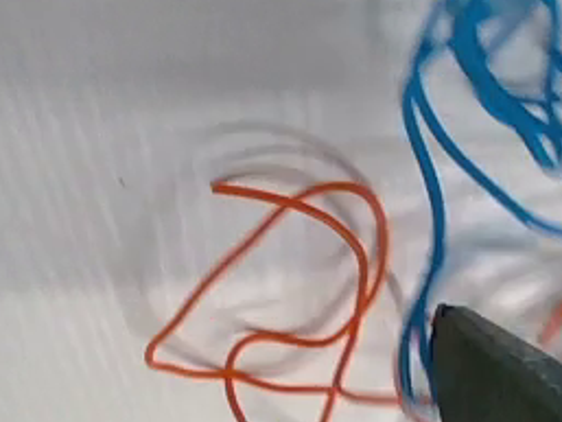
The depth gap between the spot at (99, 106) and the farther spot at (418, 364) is fifty millimetres.
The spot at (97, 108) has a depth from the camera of one hundred fifty-one millimetres.
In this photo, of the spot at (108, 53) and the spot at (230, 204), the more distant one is the spot at (230, 204).
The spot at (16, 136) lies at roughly one hundred fifty-four millimetres from the camera.
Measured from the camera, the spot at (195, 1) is one hundred forty millimetres away.
